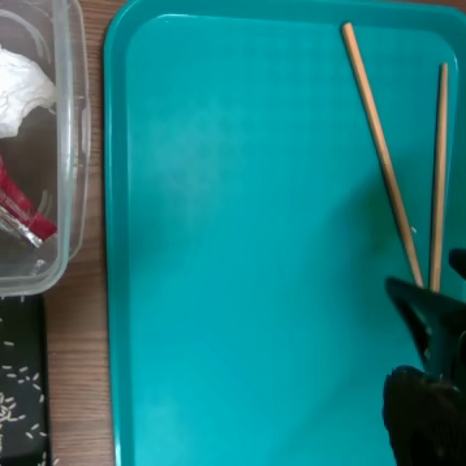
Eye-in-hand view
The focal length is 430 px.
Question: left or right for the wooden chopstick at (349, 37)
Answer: Right.

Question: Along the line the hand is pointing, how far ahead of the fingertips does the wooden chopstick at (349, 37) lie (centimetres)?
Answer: 28.4 centimetres.

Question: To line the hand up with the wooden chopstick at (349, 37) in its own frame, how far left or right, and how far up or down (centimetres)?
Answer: Right: 12.6 centimetres / up: 6.5 centimetres.

